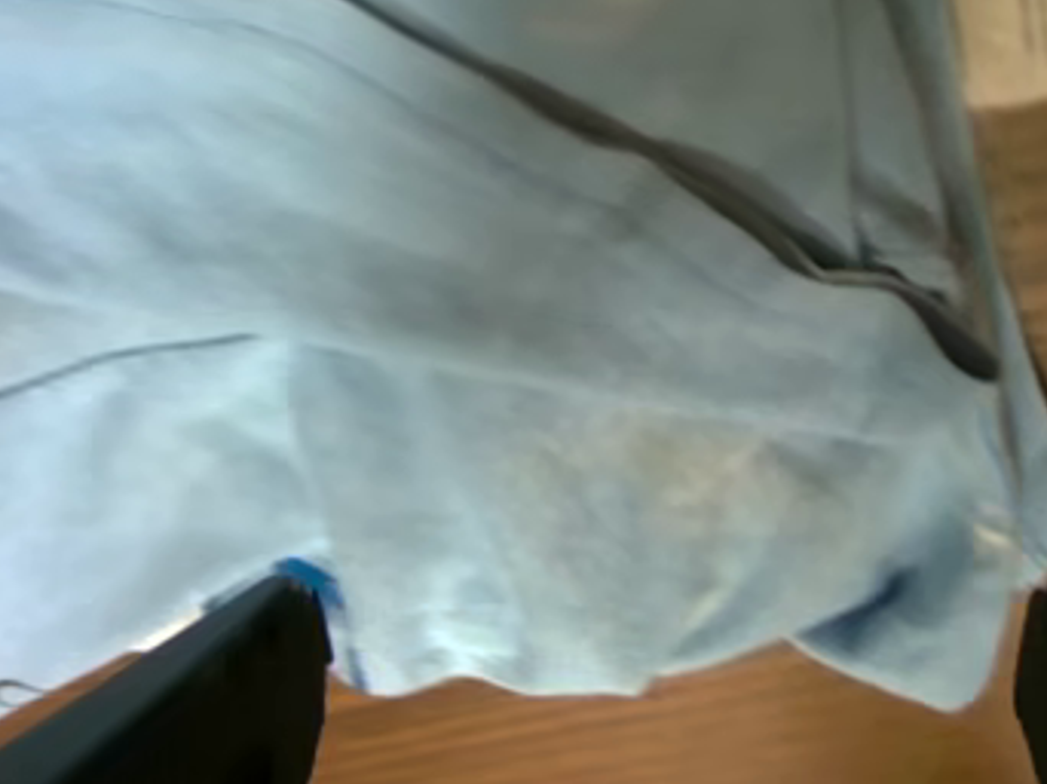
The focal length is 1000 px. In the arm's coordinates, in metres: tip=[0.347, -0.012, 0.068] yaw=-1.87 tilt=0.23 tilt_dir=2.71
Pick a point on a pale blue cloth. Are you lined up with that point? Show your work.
Pale blue cloth: pixel (212, 286)
Going straight down, the gripper lands at: (687, 212)
Error right in the picture: about -0.078 m
Error up in the picture: about -0.017 m
Picture right, in the arm's axes = (cos(yaw), sin(yaw)) = (cos(-1.87), sin(-1.87)) = (-0.295, -0.956)
Picture up, in the arm's axes = (-sin(yaw), cos(yaw)) = (0.956, -0.295)
Move = error right * picture right + error up * picture up = -0.078 * (-0.295, -0.956) + (-0.017) * (0.956, -0.295) = (0.007, 0.080) m
New position = tip + move = (0.347, -0.012) + (0.007, 0.080) = (0.354, 0.068) m
Length of the move = sqrt(0.007^2 + 0.080^2) = 0.080 m
Lined up (within 0.02 m)? 0.080 >= 0.02, so no
